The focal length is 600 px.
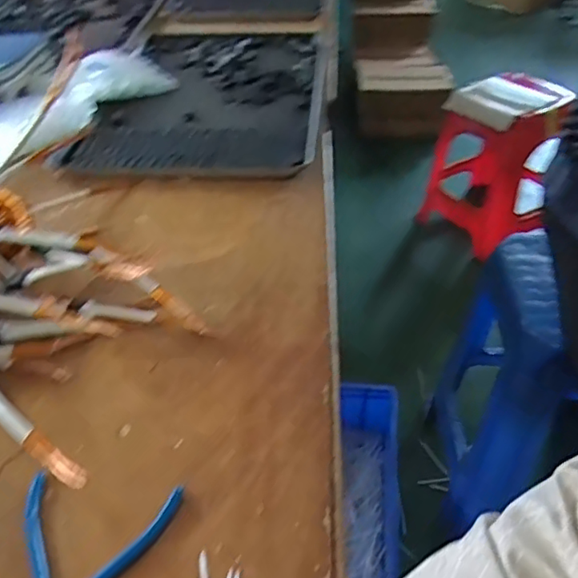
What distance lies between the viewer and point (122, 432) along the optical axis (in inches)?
21.64

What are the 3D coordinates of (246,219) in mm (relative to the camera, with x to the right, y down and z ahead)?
(-57, -91, 786)

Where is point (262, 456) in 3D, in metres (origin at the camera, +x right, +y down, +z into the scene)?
(-0.023, 0.147, 0.522)

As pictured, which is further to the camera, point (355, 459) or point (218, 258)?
point (355, 459)

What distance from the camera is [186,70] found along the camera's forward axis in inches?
46.77

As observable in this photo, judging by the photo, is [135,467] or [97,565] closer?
[97,565]

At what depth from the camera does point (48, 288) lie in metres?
0.654

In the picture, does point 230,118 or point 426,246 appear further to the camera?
point 426,246

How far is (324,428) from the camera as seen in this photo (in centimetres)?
55.1

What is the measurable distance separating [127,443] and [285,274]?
27.5 cm

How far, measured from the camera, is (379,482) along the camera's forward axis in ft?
4.110

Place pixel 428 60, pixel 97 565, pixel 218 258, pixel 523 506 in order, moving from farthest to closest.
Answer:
pixel 428 60 > pixel 218 258 > pixel 97 565 > pixel 523 506

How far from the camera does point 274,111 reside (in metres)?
1.027

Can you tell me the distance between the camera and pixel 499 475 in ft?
3.338

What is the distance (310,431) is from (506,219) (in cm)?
147.5

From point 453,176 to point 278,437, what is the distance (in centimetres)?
175.0

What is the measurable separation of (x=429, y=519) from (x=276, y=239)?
2.676 feet

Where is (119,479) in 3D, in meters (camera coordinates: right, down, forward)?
(-0.146, 0.164, 0.512)

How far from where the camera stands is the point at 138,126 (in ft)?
3.352

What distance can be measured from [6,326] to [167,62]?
31.29 inches

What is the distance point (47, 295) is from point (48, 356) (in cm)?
7.7

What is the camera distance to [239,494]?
0.495 meters

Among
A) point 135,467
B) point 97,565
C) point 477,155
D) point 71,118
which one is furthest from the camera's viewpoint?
point 477,155
